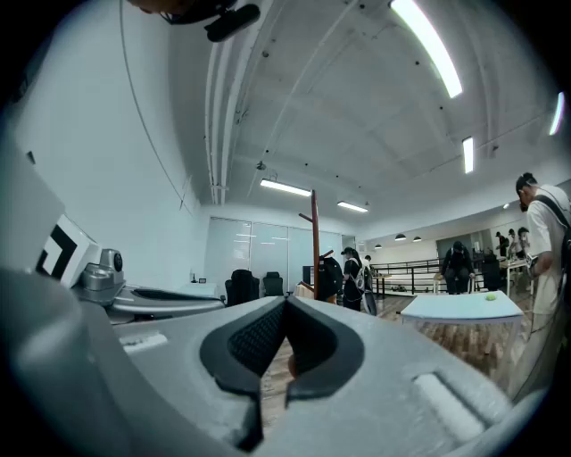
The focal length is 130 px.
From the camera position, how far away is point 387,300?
3201 millimetres

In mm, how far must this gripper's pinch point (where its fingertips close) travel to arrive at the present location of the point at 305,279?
3396

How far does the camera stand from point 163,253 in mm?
1354

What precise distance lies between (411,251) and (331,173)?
3.833 meters

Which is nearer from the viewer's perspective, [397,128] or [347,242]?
[397,128]

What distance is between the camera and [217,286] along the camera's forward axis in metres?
2.811

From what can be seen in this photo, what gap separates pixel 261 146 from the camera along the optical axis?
270.9 centimetres

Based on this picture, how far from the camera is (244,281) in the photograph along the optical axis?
1.962m

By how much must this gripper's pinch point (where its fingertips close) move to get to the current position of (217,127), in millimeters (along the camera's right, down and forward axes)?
(-780, -1200, 1112)

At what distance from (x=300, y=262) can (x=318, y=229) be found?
3333mm

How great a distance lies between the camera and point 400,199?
392.2cm

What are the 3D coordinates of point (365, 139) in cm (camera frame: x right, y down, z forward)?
(168.4, -190.3, 234.8)

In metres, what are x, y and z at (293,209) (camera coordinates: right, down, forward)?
(0.226, -0.596, 4.177)

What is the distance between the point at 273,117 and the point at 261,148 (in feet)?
2.668

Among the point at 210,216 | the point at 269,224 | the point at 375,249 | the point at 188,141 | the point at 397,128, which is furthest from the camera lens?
the point at 375,249

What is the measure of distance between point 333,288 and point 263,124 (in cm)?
284.4

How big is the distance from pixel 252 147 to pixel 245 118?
2.378 feet

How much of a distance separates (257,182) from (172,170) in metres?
2.330

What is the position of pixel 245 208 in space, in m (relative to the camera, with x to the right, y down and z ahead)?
(-1.100, -0.536, 3.516)

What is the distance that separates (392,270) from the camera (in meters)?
3.928

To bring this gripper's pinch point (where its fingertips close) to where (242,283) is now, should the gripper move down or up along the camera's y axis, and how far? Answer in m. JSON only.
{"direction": "down", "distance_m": 0.799}

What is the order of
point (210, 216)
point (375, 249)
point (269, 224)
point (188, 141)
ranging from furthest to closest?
point (375, 249) > point (269, 224) > point (210, 216) > point (188, 141)

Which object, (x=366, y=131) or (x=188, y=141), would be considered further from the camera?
(x=366, y=131)

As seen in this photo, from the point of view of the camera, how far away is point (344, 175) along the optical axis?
3584mm

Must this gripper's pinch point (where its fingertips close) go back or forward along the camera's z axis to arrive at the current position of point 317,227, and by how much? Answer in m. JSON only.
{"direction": "forward", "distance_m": 0.627}

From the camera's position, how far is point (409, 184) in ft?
11.401
